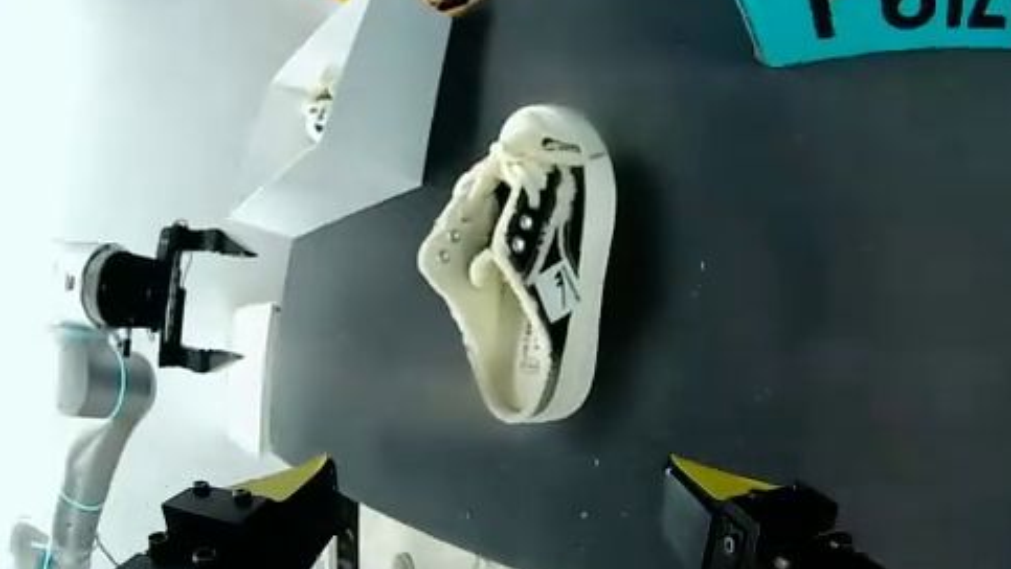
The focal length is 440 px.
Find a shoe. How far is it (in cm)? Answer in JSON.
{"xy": [515, 249], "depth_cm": 27.4}
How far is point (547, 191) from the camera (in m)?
0.302
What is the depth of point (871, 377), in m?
0.195
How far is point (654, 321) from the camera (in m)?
0.299
